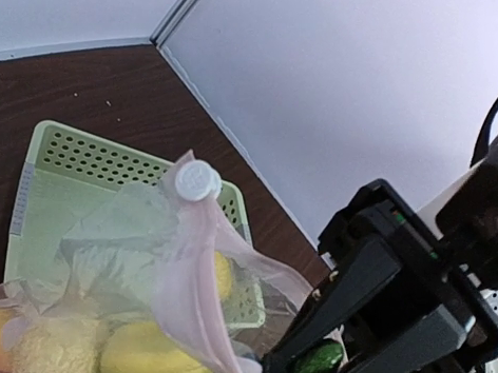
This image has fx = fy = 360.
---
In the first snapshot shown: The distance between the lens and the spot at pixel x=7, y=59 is 0.437 meters.
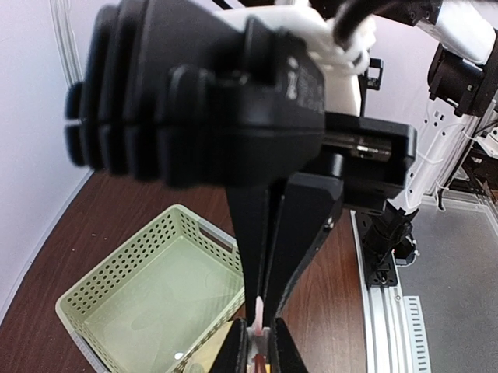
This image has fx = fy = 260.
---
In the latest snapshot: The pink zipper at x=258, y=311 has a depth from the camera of 0.104 meters.
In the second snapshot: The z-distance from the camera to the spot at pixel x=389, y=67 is 0.462 meters.
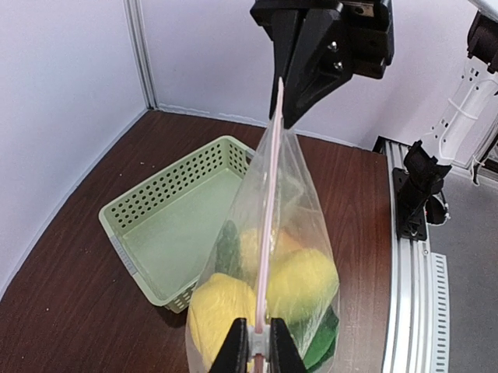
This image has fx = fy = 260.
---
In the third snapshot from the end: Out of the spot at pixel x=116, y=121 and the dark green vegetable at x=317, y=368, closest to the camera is the dark green vegetable at x=317, y=368.
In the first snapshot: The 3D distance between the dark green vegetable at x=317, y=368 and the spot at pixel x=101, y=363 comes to 0.141 meters.
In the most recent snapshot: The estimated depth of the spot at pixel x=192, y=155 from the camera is 0.474 meters.
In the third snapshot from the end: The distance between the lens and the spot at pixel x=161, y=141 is 0.584 meters.
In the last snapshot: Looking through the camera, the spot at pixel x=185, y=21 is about 0.558 meters away.
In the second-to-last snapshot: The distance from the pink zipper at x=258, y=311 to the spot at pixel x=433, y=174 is 0.388 meters.
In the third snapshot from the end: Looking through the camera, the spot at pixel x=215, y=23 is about 0.703 meters away.
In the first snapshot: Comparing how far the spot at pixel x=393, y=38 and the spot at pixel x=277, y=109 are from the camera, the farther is the spot at pixel x=277, y=109.
